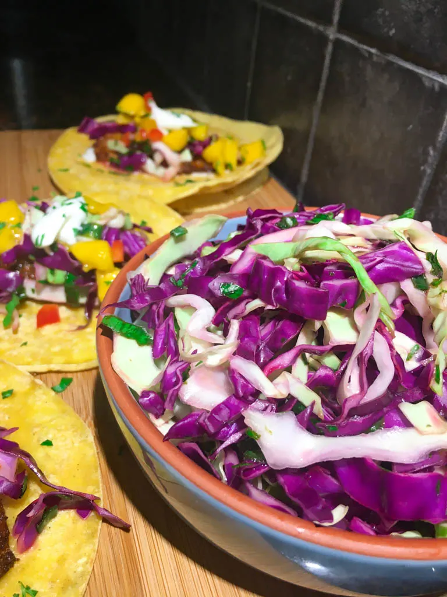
which bigger the yellow corn tortilla located at column 151, row 185 or the taco filling located at column 163, row 143:
The yellow corn tortilla.
3D distance between the taco filling located at column 163, row 143 and the taco located at column 159, row 152:
0.7 cm.
physical length of the taco located at column 159, row 152:
14.9 cm.
longest extent of the cilantro leaf located at column 128, row 330:
2.2 cm.
